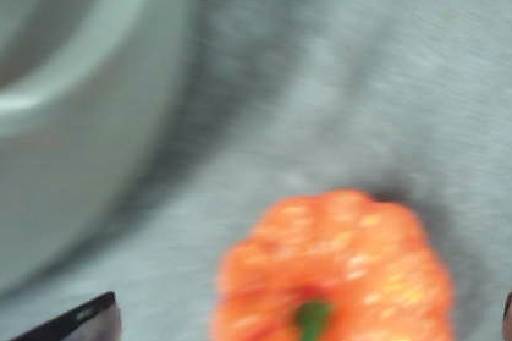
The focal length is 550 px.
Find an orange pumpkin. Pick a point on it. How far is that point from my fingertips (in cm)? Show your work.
Where the fingertips would meet: at (313, 307), depth ≈ 13.4 cm
Orange pumpkin: at (332, 334), depth ≈ 16.7 cm
Forward = object depth - fingertip depth = 16.7 - 13.4 = 3.3 cm
Right of the fingertips ≈ 0.6 cm
Down from the fingertips ≈ 1.5 cm
Straight-line distance = √(forward² + right² + down²) = √(3.3² + 0.6² + 1.5²) = 3.7 cm
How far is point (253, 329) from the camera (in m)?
0.17
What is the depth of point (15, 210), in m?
0.18
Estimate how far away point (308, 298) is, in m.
0.17
